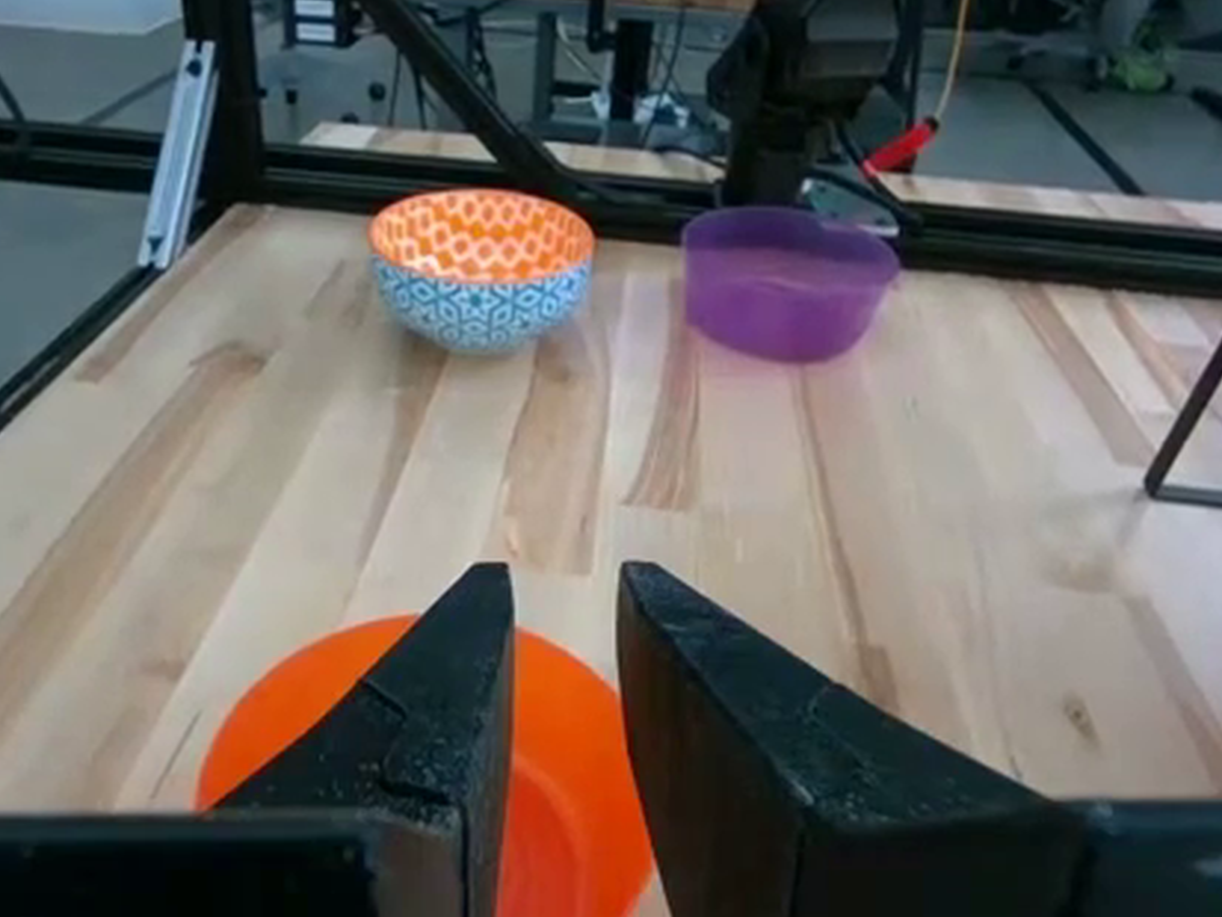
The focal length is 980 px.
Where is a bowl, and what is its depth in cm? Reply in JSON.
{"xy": [480, 249], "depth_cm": 54.5}
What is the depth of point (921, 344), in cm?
53.5
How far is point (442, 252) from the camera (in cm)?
54.6
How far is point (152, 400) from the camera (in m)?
0.461
